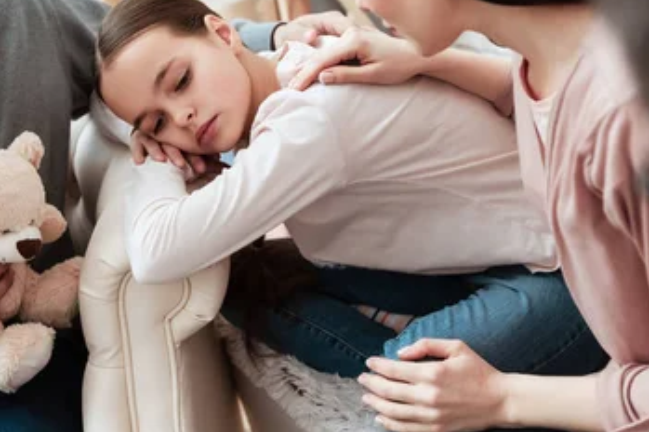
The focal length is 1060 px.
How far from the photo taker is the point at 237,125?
1.28 meters

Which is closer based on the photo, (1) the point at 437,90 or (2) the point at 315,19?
(1) the point at 437,90

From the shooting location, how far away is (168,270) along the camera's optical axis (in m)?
1.15

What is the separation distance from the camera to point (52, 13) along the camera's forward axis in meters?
1.42

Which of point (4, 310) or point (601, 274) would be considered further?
point (4, 310)

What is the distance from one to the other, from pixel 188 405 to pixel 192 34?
447 millimetres

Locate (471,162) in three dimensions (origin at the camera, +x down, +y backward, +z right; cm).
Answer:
(-6, -116, 16)

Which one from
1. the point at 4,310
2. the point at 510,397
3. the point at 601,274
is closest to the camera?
the point at 601,274

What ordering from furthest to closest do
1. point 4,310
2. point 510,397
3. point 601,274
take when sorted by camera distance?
point 4,310 > point 510,397 > point 601,274

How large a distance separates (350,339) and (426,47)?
36 cm

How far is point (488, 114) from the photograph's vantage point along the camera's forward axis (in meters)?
1.19

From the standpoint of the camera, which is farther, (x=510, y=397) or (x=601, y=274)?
(x=510, y=397)

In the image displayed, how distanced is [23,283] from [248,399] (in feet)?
1.10

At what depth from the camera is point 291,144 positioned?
110 centimetres

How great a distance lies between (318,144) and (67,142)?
0.48 m

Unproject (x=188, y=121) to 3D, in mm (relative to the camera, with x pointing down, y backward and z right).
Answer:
(-112, -1255, -162)

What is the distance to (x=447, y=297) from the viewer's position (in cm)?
122

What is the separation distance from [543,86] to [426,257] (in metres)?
0.27

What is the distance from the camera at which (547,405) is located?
1.02 metres

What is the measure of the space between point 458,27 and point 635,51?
1.94 ft

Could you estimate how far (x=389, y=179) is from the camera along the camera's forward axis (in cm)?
116

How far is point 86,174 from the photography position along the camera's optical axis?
1497 millimetres

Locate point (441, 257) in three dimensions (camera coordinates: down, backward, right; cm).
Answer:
(5, -119, 13)
